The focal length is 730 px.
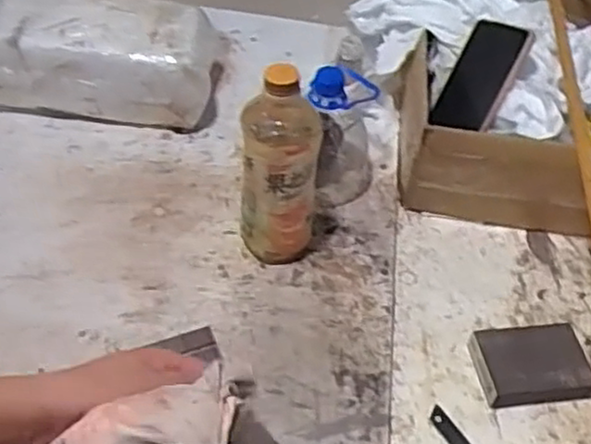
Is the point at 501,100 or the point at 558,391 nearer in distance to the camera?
the point at 558,391

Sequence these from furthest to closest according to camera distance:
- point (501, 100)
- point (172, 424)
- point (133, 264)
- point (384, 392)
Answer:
1. point (501, 100)
2. point (133, 264)
3. point (384, 392)
4. point (172, 424)

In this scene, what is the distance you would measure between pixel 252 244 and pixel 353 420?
21.3cm

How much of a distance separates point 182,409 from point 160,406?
0.01 metres

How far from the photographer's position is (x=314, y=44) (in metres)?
1.07

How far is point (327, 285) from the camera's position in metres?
0.74

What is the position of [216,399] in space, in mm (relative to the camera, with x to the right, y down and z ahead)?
(-45, 101, 412)

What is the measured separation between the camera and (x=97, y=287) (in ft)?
2.33

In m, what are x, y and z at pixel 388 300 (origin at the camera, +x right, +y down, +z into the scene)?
(0.096, 0.081, 0.744)

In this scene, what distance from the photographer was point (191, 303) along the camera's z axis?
71.2 centimetres

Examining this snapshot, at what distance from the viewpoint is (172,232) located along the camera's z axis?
30.84 inches

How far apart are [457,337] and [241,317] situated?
22.0 centimetres

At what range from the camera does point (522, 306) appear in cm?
76.7

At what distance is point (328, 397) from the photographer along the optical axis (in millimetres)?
654

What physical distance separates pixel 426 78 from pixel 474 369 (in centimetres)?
39.1

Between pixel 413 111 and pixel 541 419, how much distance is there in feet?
1.45

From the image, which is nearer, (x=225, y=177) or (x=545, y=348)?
(x=545, y=348)

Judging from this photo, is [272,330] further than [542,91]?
No

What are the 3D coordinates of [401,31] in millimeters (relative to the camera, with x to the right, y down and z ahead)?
(137, -244, 938)

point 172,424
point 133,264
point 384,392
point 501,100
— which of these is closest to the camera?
point 172,424

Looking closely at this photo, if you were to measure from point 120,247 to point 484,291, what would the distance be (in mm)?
389

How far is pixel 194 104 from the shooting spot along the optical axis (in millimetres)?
853

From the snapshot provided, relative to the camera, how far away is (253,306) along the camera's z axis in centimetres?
71.6
